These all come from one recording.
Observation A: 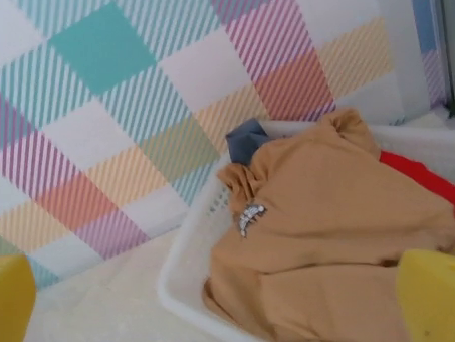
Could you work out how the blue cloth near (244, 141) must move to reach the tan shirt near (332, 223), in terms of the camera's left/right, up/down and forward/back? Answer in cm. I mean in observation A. right 7, down 7, back 14
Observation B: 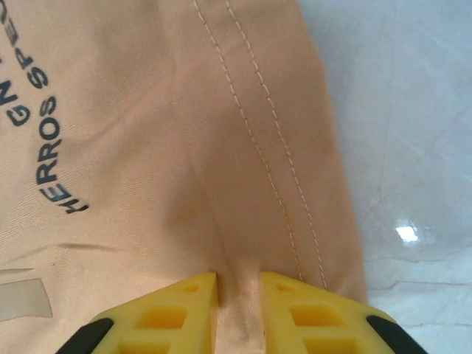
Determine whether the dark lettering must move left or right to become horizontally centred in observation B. right
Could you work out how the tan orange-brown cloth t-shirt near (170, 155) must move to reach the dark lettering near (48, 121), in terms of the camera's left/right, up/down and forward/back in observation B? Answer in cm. left 4, up 1, forward 0
